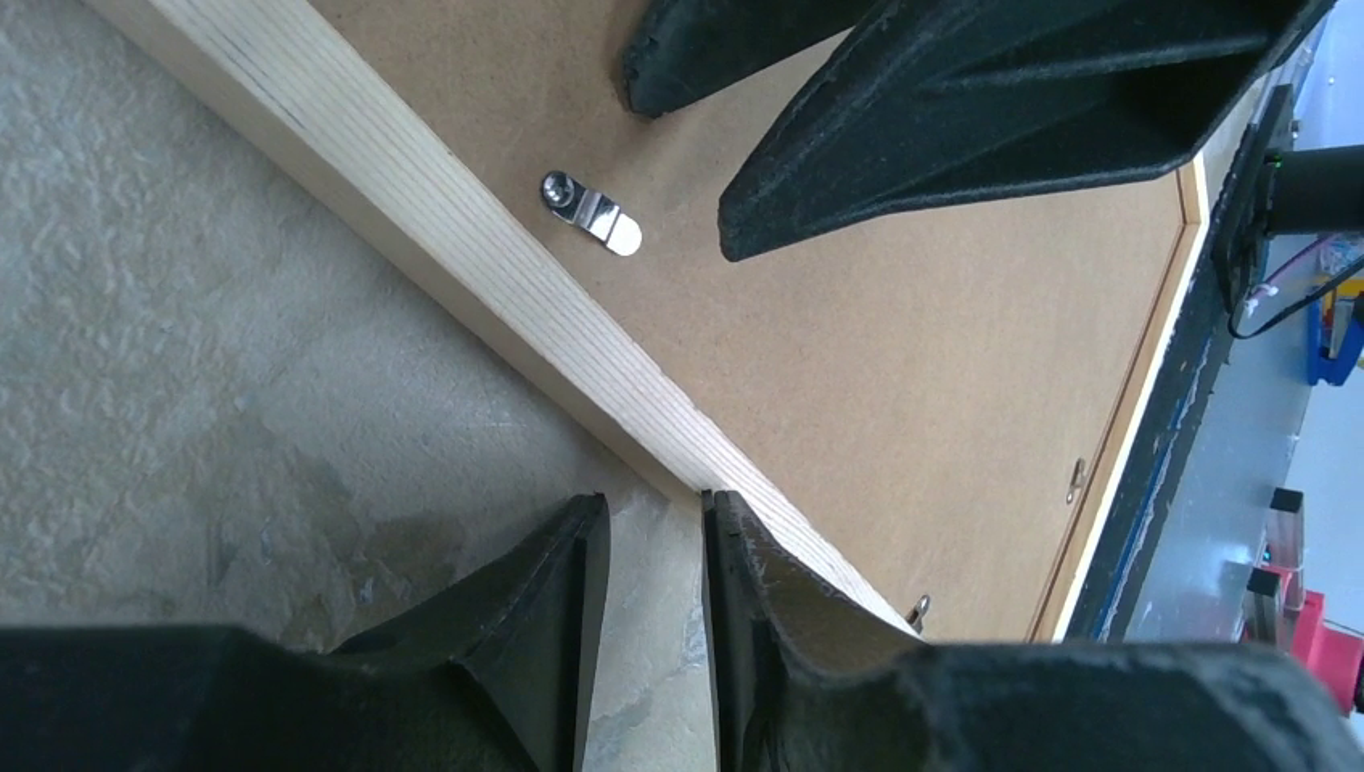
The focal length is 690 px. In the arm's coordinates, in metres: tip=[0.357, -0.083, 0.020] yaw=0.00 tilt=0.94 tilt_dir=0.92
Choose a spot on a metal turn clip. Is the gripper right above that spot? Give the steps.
Metal turn clip: at (575, 201)
Going straight down, the gripper lands at: (622, 496)
Gap right in the picture ≈ -0.019 m
Gap up in the picture ≈ 0.063 m
Picture right, in the arm's axes = (cos(yaw), sin(yaw)) = (cos(0.00), sin(0.00)) = (1.000, 0.000)
Picture up, in the arm's axes = (-sin(yaw), cos(yaw)) = (0.000, 1.000)
Move = gap right × picture right + gap up × picture up = -0.019 × (1.000, 0.000) + 0.063 × (0.000, 1.000) = (-0.019, 0.063) m
Goal = tip + move = (0.357, -0.083) + (-0.019, 0.063) = (0.338, -0.020) m
Distance to move = √((-0.019)² + 0.063²) = 0.066 m
Lined up (within 0.02 m)? 0.066 ≥ 0.02, so no
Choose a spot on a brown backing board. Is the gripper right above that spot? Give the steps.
Brown backing board: at (901, 354)
Going straight down, the gripper lands at: (622, 496)
Gap right in the picture ≈ 0.098 m
Gap up in the picture ≈ 0.029 m
Picture right, in the arm's axes = (cos(yaw), sin(yaw)) = (cos(0.00), sin(0.00)) = (1.000, 0.000)
Picture up, in the arm's axes = (-sin(yaw), cos(yaw)) = (0.000, 1.000)
Move = gap right × picture right + gap up × picture up = 0.098 × (1.000, 0.000) + 0.029 × (0.000, 1.000) = (0.098, 0.029) m
Goal = tip + move = (0.357, -0.083) + (0.098, 0.029) = (0.455, -0.054) m
Distance to move = √(0.098² + 0.029²) = 0.102 m
Lined up (within 0.02 m)? 0.102 ≥ 0.02, so no
